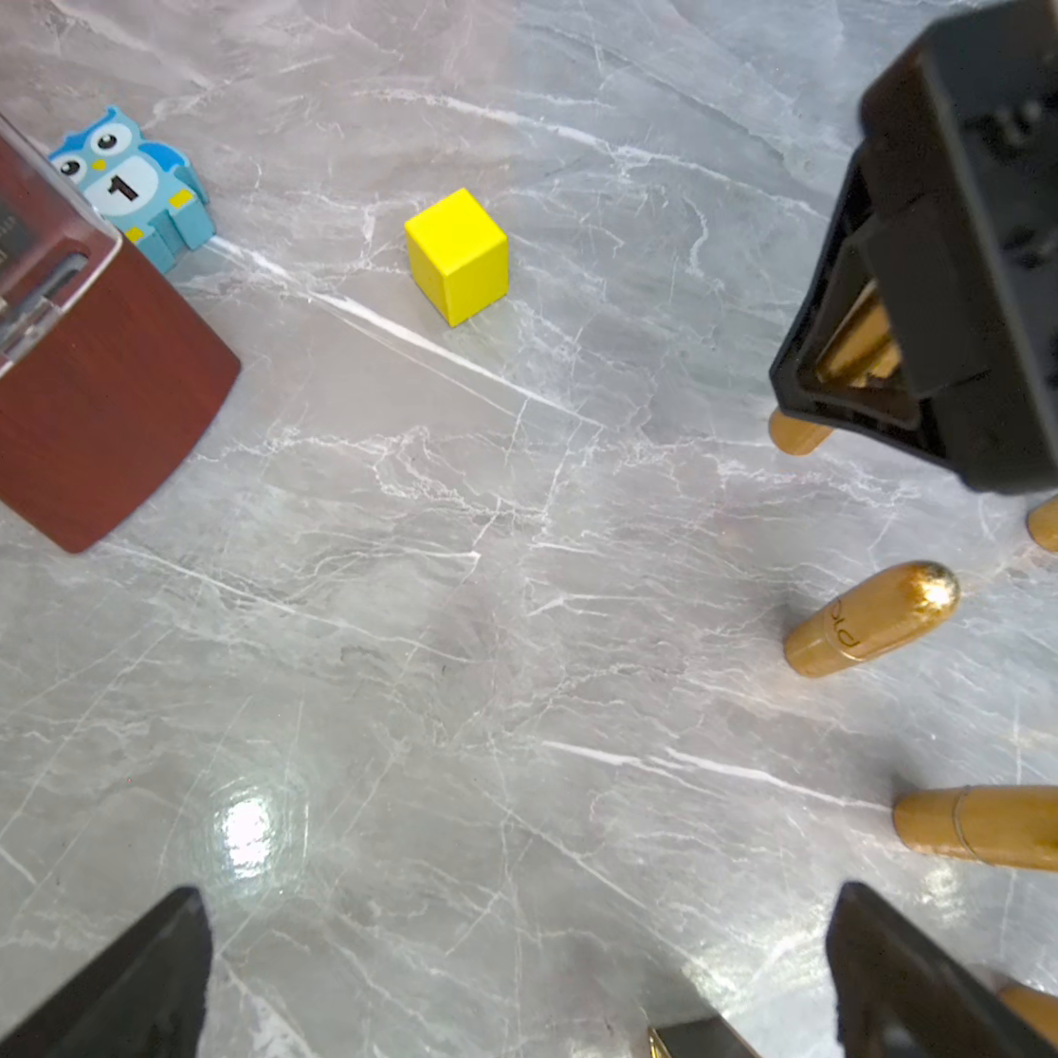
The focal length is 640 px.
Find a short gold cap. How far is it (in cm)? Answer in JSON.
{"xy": [1027, 827], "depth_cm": 15.4}
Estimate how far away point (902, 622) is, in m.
0.162
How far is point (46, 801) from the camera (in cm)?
20.5
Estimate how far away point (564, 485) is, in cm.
24.1
